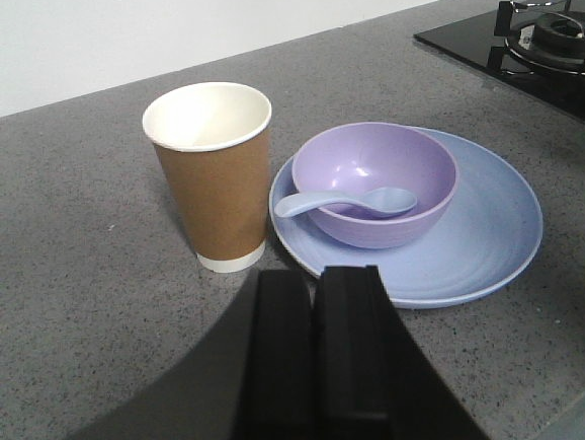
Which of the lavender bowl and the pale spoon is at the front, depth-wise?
pale spoon
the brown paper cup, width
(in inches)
2.9
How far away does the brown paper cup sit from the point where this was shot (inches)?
13.2
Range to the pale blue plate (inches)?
16.4
